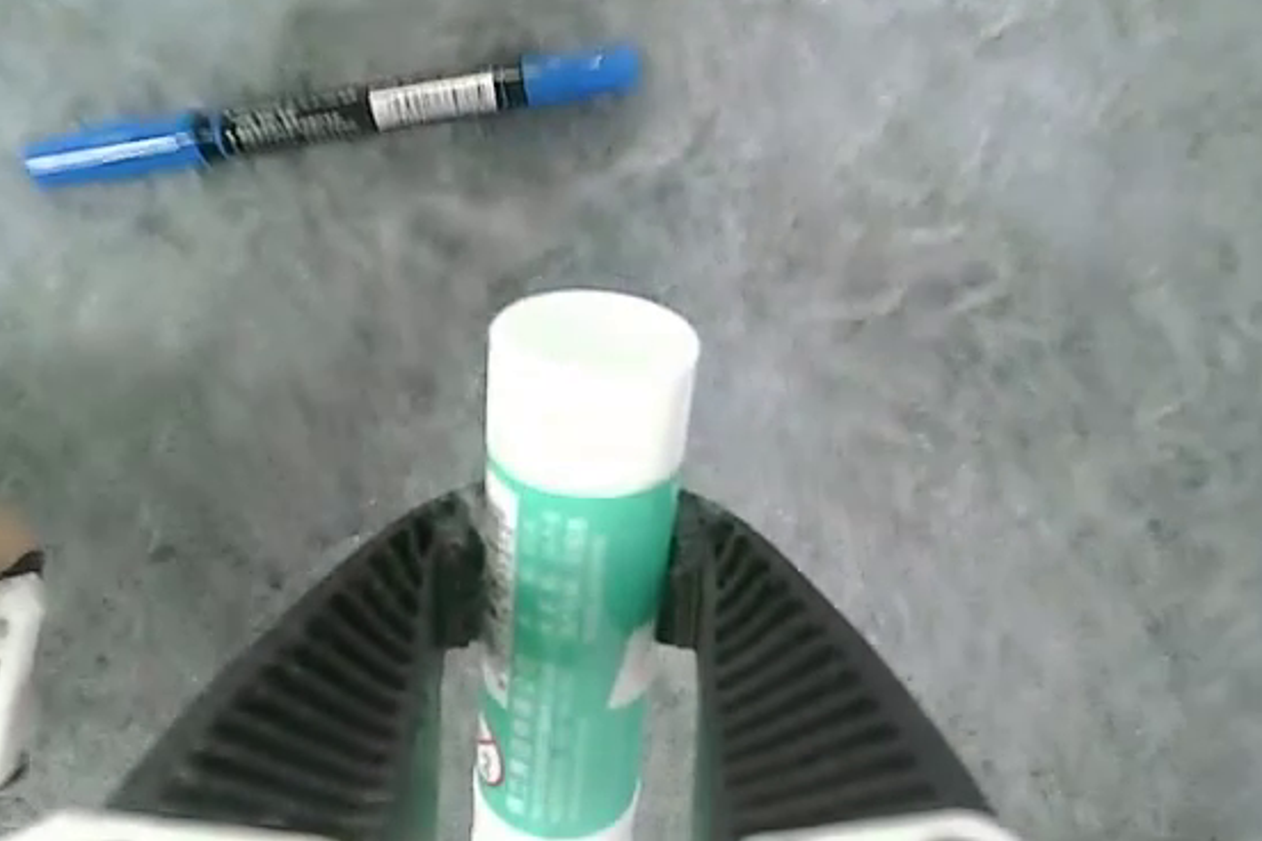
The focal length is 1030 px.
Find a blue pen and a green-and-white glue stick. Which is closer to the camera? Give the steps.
Blue pen: at (330, 108), depth ≈ 24.4 cm
Green-and-white glue stick: at (568, 604), depth ≈ 11.8 cm
Compare the depths: 11.8 < 24.4
Closer: green-and-white glue stick
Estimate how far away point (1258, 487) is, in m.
0.263
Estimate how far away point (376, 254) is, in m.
0.251
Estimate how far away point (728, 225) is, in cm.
24.9
